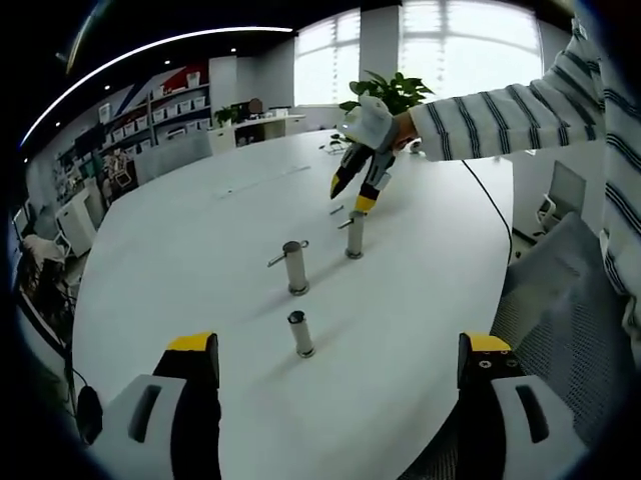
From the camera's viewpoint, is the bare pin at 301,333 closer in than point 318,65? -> yes
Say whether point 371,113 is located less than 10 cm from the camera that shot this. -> no
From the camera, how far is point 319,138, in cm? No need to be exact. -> 103 cm
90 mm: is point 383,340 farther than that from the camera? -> yes
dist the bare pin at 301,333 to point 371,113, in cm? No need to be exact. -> 28 cm
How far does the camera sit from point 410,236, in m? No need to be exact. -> 0.34 m
